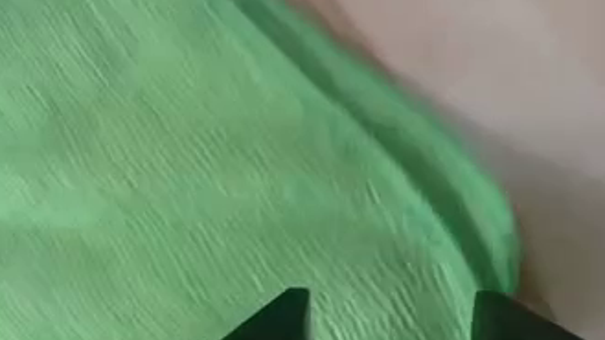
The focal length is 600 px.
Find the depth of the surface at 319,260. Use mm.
roughly 138mm
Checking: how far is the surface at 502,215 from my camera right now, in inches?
roughly 4.9in
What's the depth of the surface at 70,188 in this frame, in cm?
roughly 17.0cm
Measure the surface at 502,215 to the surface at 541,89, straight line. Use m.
roughly 0.029m
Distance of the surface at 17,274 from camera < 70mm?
no
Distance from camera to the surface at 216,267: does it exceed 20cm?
no
